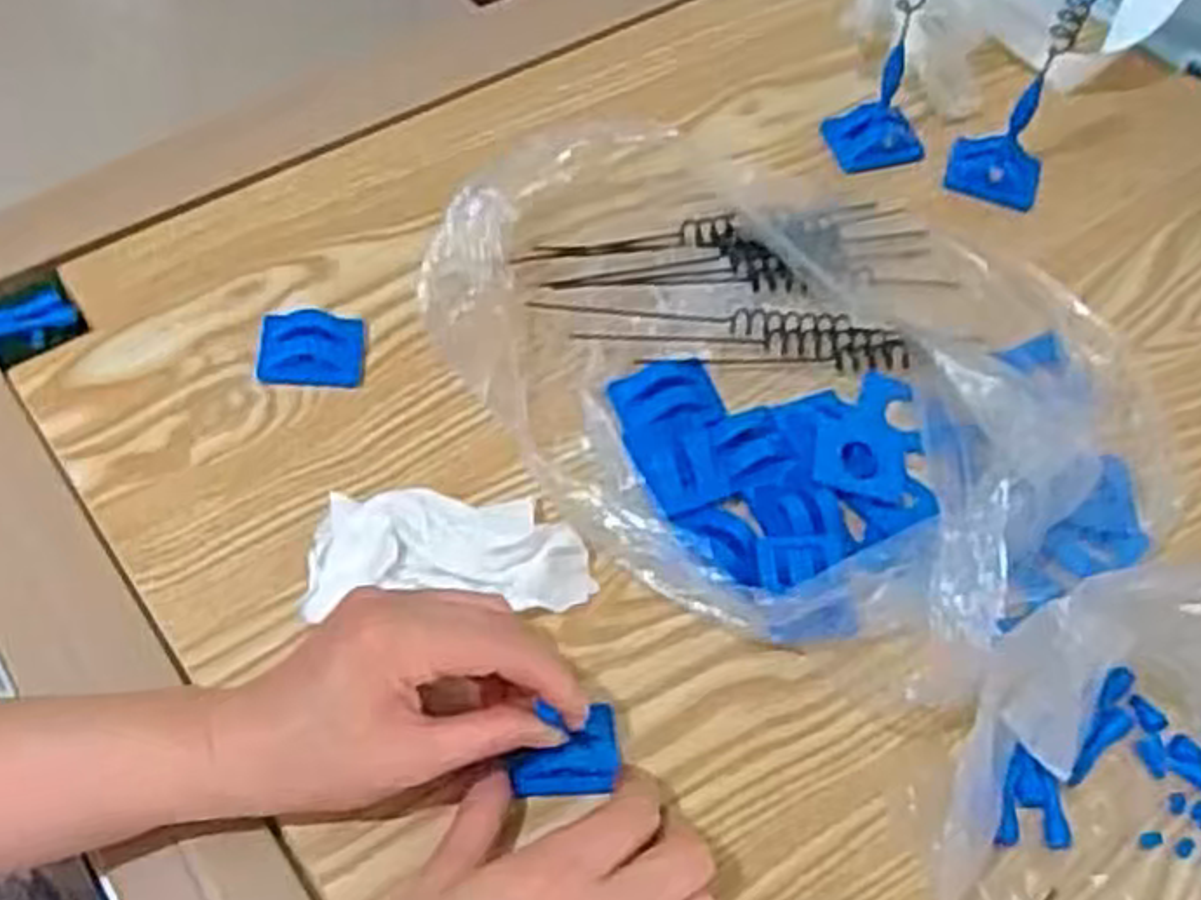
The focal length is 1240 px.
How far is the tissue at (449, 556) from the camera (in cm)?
49.4
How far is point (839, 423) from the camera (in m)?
0.473
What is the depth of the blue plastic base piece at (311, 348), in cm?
53.8
